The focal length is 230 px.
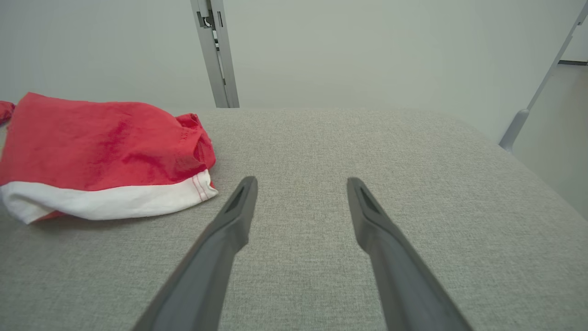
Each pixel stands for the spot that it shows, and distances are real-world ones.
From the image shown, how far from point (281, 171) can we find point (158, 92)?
2.073 ft

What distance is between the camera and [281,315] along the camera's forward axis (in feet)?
0.484

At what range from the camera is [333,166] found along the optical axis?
26.2 cm

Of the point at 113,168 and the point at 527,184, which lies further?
the point at 527,184

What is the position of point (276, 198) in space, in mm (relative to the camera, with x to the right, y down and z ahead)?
(-17, 34, 223)

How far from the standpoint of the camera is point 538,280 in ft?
0.525

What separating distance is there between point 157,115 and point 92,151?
0.217 feet

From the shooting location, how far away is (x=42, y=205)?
176mm

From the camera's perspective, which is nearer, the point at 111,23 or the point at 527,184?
the point at 527,184

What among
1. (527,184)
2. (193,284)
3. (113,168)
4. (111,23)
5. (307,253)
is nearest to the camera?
(193,284)

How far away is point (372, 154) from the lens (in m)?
0.283

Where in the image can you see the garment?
(92,143)

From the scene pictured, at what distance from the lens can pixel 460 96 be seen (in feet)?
2.267

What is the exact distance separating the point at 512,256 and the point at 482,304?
59 millimetres

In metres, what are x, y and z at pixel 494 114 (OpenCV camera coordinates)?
(0.652, -0.159, 0.724)

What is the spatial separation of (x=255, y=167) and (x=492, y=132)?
891 millimetres

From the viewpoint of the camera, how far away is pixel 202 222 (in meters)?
0.200

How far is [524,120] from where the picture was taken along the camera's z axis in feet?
2.368
